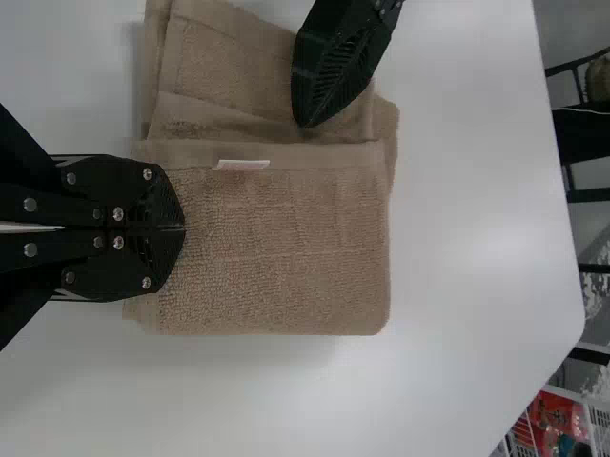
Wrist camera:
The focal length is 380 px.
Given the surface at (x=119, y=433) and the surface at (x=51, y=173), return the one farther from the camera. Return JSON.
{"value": "surface at (x=119, y=433)"}

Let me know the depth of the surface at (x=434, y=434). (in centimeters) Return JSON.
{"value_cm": 37.6}

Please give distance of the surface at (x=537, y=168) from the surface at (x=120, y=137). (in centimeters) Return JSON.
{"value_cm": 53.3}

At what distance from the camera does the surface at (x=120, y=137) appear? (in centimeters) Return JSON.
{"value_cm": 22.2}

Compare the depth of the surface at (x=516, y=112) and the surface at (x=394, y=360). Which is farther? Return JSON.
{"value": "surface at (x=516, y=112)"}

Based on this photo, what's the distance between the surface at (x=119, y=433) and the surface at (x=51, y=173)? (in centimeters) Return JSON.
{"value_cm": 17.1}

